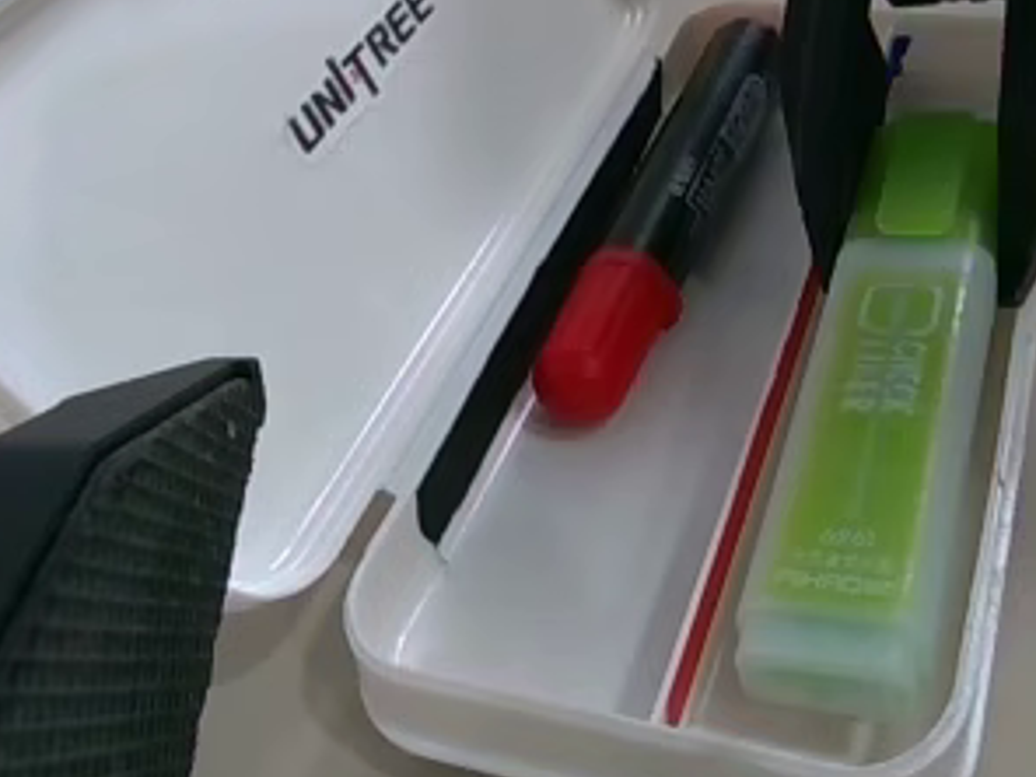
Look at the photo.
the red marker seen at (663, 201) depth (centimeters):
25
3D dist the red marker seen at (663, 201) to the green highlighter seen at (887, 435) (centimeters):
7
the green highlighter seen at (887, 435) z distance from camera (centimeters):
20
